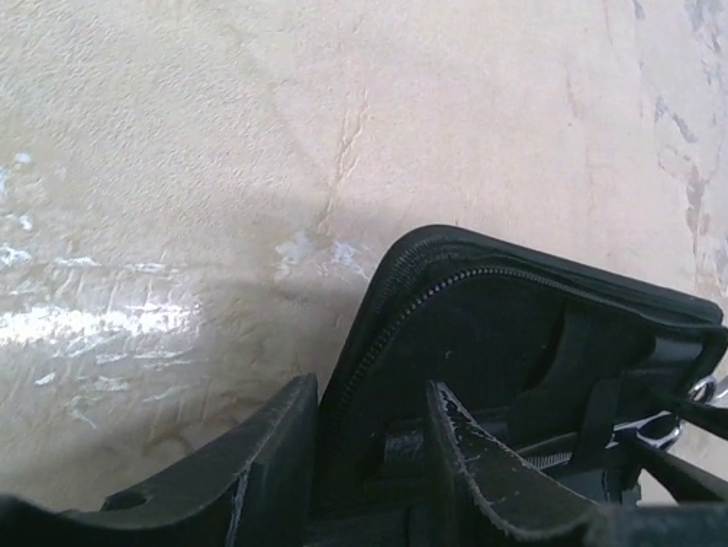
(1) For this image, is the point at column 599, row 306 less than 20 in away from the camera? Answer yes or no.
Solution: Yes.
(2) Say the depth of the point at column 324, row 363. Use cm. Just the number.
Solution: 18.8
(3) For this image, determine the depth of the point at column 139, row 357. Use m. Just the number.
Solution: 0.153
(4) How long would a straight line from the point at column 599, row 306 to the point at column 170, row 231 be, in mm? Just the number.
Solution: 146
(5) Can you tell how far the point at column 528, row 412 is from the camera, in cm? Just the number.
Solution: 19.9
